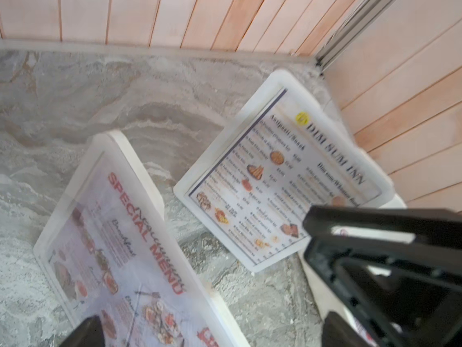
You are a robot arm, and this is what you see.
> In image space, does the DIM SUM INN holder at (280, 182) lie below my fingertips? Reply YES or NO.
NO
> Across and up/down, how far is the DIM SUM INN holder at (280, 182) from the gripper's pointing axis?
7.8 cm to the right / 6.5 cm down
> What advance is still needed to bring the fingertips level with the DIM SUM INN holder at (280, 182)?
21.0 cm
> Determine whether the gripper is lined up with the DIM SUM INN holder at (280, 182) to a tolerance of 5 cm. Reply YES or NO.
NO
